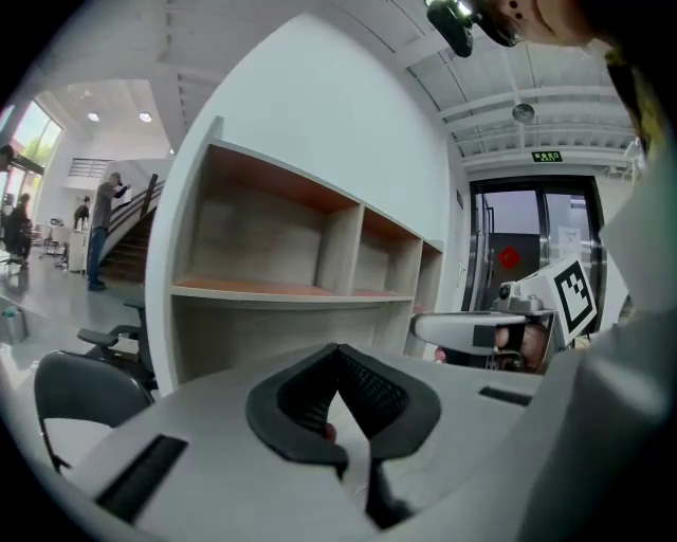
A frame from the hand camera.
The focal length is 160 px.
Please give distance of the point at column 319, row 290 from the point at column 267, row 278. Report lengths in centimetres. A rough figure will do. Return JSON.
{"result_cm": 13}
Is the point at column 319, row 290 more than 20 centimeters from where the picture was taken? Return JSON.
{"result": true}
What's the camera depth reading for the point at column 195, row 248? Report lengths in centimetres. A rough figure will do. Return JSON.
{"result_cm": 25}
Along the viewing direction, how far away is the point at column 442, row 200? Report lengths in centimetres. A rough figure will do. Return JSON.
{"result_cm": 102}
